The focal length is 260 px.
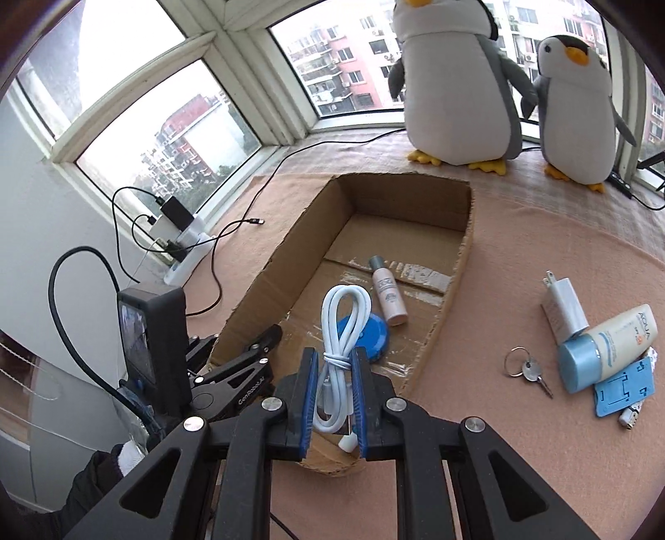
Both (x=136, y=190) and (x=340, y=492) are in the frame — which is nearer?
(x=340, y=492)

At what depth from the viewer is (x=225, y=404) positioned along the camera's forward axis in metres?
0.152

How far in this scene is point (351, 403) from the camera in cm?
11.3

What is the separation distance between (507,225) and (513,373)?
6.36 inches

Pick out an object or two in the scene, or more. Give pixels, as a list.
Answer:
- bundled white cable (339, 328)

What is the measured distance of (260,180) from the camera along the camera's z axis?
0.507 m

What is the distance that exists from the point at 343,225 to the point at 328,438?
0.241 m

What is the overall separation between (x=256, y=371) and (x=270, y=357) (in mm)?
74

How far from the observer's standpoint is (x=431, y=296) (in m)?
0.224

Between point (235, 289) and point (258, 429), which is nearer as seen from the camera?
point (258, 429)

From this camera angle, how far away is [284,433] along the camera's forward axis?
6.8 centimetres

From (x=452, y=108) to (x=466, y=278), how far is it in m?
0.218

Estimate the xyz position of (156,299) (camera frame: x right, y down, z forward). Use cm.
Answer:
(-10.4, 0.6, 12.5)

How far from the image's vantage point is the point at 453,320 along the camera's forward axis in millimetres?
210

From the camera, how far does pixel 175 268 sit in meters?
0.414

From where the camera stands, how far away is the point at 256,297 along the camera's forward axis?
9.80 inches

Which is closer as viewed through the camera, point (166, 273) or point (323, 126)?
point (166, 273)

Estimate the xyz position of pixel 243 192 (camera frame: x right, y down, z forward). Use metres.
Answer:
(-0.197, -0.211, 0.509)
